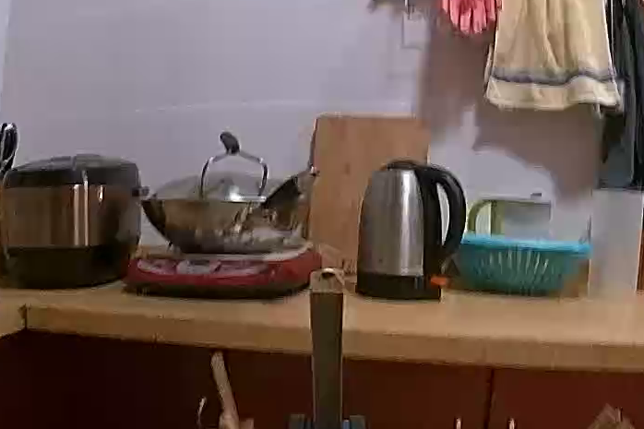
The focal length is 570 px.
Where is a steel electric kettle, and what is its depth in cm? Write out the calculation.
Position in the image: (407, 229)
Edge pixels: (359, 226), (463, 236)
Size in pixels = sqrt((463 - 359)^2 + (236 - 226)^2) = 104 px
True size ≈ 17.9 cm
Depth = focal length * true size / size in pixels = 570 * 17.9 / 104 = 98.1 cm
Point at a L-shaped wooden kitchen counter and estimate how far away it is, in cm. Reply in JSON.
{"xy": [512, 331], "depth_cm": 73.8}
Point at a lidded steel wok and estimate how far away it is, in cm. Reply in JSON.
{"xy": [227, 219], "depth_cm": 94.3}
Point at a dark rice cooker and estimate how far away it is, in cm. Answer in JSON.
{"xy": [70, 219], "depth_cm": 94.0}
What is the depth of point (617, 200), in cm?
97.7
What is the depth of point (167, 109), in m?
1.33
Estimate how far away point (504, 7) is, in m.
1.07
